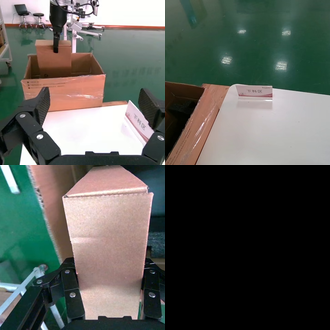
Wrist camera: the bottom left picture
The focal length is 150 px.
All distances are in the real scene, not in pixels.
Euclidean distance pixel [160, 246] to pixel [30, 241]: 1.35 meters
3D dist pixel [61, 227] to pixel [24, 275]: 1.78 meters
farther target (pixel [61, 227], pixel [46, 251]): pixel [46, 251]
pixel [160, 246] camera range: 0.35 meters
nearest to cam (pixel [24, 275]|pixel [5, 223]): pixel [5, 223]
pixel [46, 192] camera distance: 0.25 meters
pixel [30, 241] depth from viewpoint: 1.50 meters
